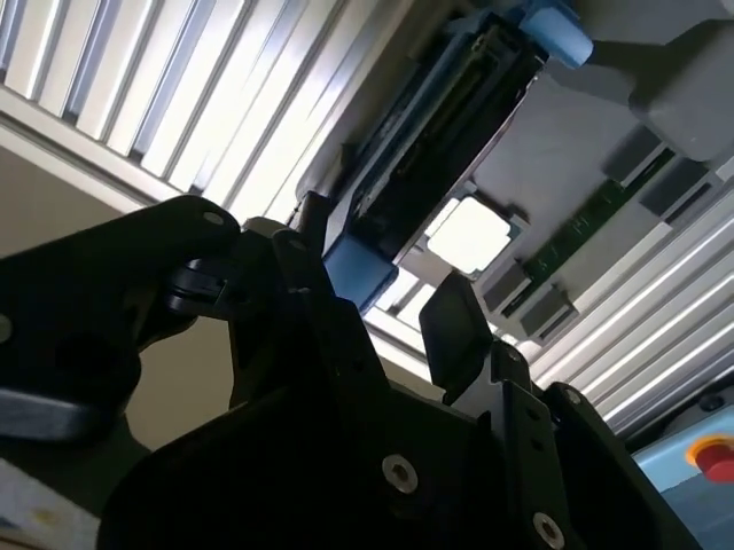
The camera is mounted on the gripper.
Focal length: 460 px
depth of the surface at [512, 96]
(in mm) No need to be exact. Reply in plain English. I'd say 114 mm.
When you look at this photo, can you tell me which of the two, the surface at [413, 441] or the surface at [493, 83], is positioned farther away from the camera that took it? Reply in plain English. The surface at [493, 83] is farther.
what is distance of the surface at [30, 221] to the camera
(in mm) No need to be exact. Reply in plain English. 303 mm or so.
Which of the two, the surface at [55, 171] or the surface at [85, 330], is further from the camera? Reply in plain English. The surface at [55, 171] is the farther one.
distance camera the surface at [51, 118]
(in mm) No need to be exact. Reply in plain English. About 266 mm.
